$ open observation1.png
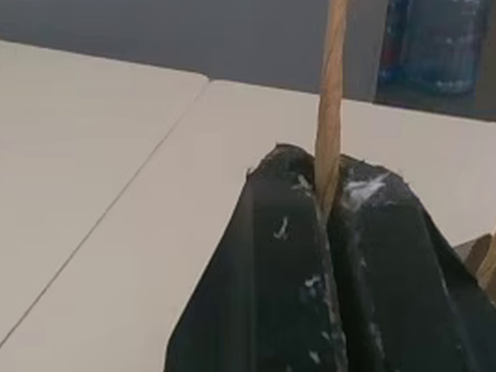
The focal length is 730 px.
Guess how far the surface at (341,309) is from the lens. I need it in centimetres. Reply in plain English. It's roughly 7.0cm from the lens.
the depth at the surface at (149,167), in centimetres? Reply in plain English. 55.0cm.
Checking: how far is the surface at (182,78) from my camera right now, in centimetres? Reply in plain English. Roughly 67.3cm.
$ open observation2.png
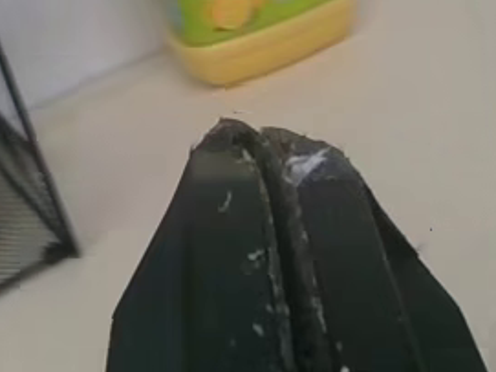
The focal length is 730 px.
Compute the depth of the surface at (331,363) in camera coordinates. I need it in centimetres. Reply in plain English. I'd say 6.2cm.
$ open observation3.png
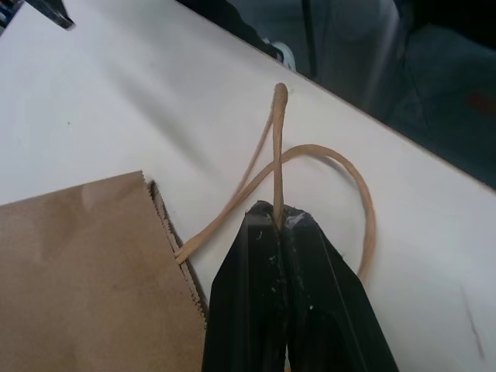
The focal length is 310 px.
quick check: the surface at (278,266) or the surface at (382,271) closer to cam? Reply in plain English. The surface at (278,266) is closest.
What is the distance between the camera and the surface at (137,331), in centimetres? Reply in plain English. The depth is 12.5cm.
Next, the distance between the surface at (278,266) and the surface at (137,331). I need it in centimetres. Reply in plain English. That's roughly 8.9cm.
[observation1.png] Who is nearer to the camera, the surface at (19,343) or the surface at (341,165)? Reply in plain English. That would be the surface at (341,165).
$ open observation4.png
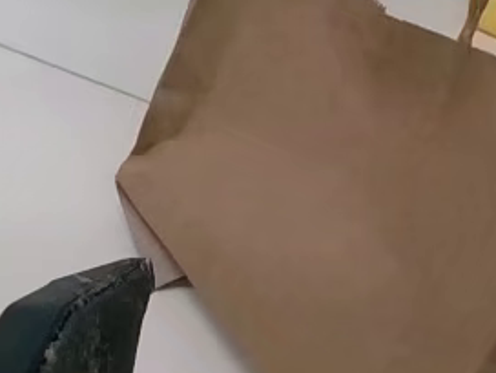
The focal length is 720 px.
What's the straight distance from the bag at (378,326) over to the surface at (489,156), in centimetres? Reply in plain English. I'd say 5.9cm.
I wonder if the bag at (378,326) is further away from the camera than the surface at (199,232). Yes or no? no
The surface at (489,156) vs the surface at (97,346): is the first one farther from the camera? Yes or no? yes
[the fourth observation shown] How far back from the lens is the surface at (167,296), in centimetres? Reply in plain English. 30.2cm or so.
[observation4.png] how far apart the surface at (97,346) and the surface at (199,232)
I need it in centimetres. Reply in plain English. Best guess: 20.5cm.
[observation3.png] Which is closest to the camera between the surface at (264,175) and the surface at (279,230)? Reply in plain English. Should be the surface at (279,230).
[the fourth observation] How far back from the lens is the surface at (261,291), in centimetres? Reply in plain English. Approximately 24.9cm.
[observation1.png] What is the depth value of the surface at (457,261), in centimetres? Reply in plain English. 7.2cm or so.
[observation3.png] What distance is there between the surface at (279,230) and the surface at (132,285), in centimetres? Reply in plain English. About 8.5cm apart.
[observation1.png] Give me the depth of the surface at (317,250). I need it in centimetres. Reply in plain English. The surface at (317,250) sits about 7.1cm away.
